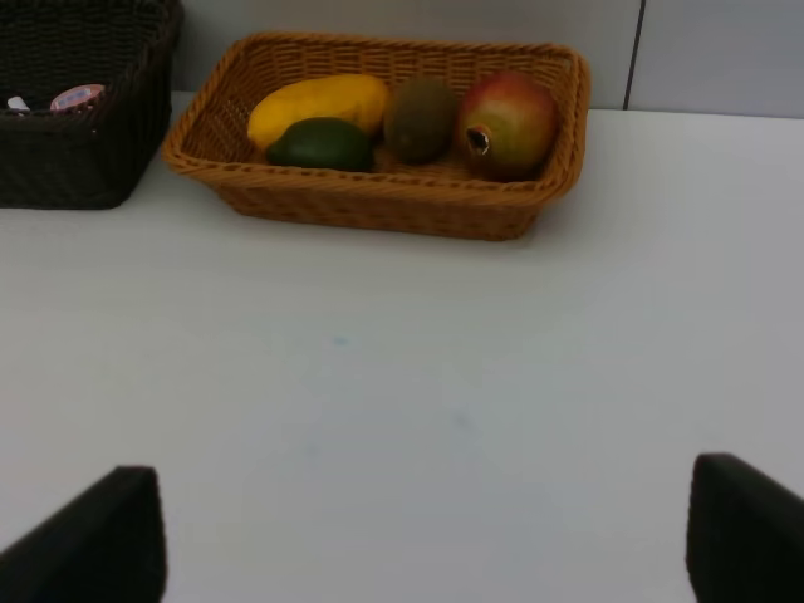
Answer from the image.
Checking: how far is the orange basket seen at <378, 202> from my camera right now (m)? 0.539 m
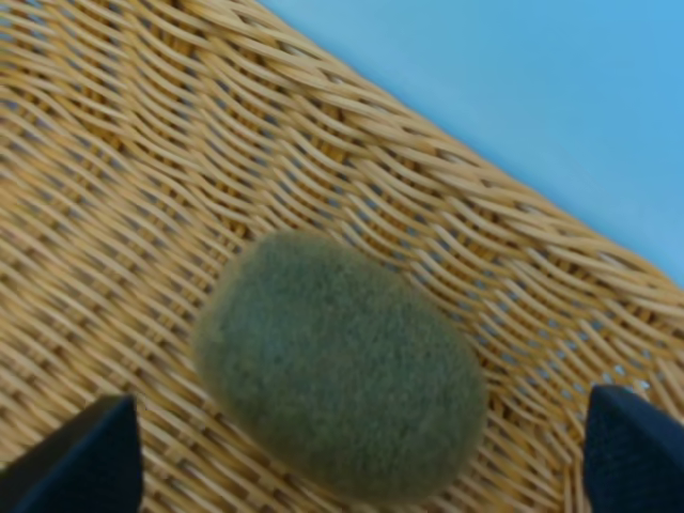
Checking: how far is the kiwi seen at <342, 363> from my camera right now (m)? 0.149 m
